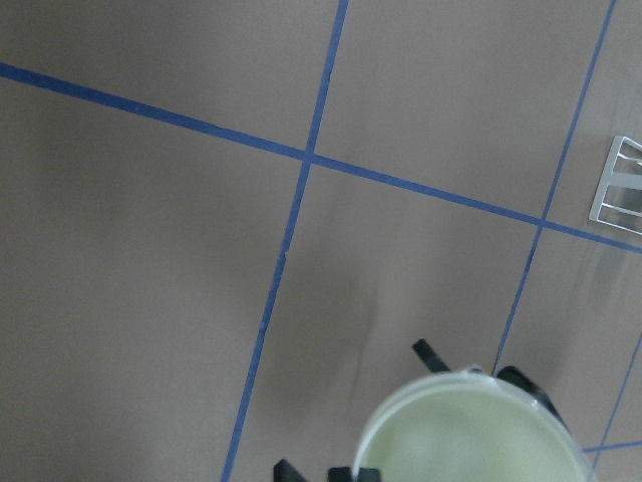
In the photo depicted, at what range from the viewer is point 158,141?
1.337 feet

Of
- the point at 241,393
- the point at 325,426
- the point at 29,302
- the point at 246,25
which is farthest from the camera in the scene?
the point at 325,426

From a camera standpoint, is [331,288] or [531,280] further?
[531,280]

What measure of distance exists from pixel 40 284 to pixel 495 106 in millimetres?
531

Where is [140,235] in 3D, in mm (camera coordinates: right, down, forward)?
(-162, -7, 419)

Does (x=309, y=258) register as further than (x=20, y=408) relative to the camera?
Yes

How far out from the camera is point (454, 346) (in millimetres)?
651

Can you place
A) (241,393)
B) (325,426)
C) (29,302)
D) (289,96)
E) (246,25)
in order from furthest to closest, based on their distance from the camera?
(325,426) > (241,393) > (289,96) > (246,25) > (29,302)

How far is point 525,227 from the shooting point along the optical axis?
0.66 meters

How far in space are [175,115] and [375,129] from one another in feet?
0.70

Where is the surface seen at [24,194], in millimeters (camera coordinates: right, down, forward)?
(-236, -39, 370)

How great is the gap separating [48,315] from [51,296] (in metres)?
0.02

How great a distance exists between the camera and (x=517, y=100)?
59.7 centimetres

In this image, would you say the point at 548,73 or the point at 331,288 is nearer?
the point at 331,288

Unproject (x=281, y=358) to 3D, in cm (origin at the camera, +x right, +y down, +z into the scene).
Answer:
(-4.5, 12.9, 52.2)

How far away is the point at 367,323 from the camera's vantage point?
22.37 inches

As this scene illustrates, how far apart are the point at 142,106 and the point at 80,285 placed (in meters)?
0.16

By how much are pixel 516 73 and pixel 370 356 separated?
15.70 inches

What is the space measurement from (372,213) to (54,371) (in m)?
0.35

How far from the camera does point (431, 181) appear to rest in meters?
0.56

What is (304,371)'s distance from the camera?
0.54 m

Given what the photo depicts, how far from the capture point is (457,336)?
25.59 inches

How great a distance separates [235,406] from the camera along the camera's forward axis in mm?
508
